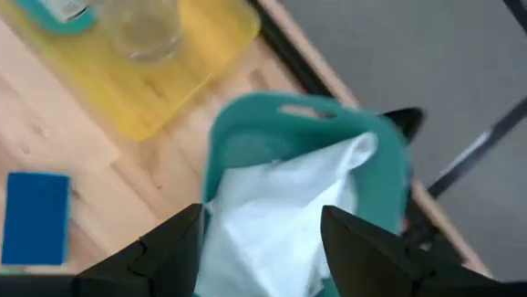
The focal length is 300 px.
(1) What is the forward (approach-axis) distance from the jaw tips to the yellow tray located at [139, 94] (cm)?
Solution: approximately 27.0 centimetres
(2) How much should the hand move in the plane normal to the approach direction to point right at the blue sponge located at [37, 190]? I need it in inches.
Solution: left: 9.1 inches, then down: 3.4 inches
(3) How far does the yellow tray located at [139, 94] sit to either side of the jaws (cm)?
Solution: left: 12.8 centimetres
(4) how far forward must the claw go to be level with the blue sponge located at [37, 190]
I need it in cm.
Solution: approximately 20.3 centimetres
